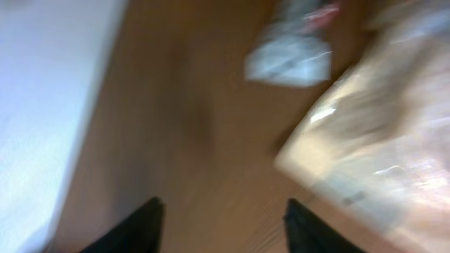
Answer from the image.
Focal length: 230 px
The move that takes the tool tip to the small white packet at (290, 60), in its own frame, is 7.4 centimeters right, 3.2 centimeters up and 19.3 centimeters forward.
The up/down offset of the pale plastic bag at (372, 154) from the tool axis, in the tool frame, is 4.3 centimeters down.
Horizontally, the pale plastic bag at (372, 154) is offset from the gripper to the right.
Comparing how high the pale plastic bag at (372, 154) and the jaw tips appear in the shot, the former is higher.
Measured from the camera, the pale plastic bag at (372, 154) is 21.4 centimeters away.
